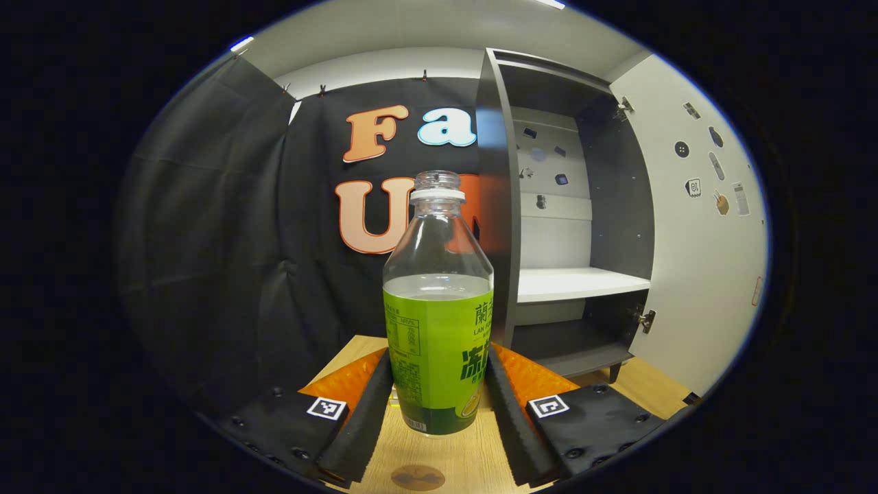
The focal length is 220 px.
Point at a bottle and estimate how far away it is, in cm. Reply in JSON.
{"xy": [438, 302], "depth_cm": 9.4}
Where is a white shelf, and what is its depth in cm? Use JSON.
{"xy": [579, 283], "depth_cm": 35.0}
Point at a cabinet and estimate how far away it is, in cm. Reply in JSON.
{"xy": [570, 227], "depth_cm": 56.3}
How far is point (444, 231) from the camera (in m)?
0.112
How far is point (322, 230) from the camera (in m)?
0.764
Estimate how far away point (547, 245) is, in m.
0.576
